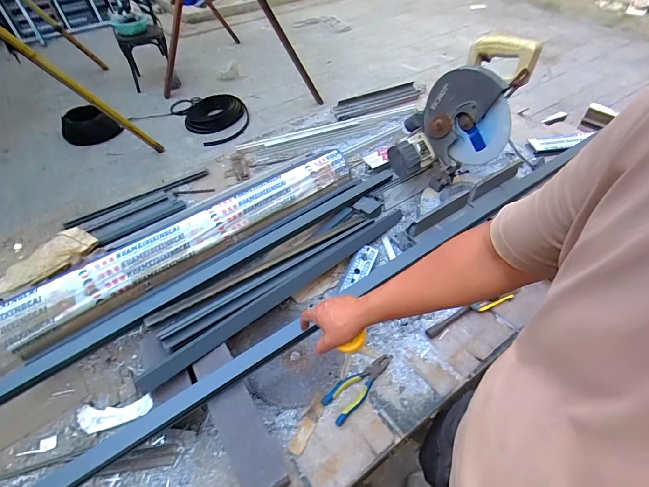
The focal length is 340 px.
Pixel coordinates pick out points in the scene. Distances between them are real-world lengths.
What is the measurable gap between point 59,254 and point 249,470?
32.76 inches

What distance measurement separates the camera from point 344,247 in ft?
3.25

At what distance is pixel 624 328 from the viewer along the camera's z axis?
0.23m

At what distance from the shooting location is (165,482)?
0.67 meters

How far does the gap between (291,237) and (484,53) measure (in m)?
0.72

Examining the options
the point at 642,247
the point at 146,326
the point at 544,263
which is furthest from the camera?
the point at 146,326

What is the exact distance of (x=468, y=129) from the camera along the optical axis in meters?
0.94

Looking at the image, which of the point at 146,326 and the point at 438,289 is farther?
the point at 146,326

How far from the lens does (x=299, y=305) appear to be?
36.94 inches

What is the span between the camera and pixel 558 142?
1332 mm

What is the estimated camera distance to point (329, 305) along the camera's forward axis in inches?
24.72

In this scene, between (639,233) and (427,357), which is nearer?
(639,233)

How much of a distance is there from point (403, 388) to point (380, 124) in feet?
3.56

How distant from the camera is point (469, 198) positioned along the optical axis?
1026 mm

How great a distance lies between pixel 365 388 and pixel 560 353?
0.55m

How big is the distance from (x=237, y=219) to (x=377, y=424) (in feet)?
2.14

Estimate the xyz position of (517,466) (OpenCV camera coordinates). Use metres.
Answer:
(0.168, 0.194, 0.299)

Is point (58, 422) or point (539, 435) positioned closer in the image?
point (539, 435)

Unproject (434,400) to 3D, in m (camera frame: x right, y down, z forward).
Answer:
(0.240, 0.340, 0.744)

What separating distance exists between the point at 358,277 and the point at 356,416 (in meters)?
0.36

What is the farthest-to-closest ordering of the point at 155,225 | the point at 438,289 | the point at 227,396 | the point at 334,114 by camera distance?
the point at 334,114
the point at 155,225
the point at 227,396
the point at 438,289

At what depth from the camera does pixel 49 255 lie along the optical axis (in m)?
1.00

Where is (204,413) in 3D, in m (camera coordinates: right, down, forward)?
(-0.262, 0.374, 0.751)
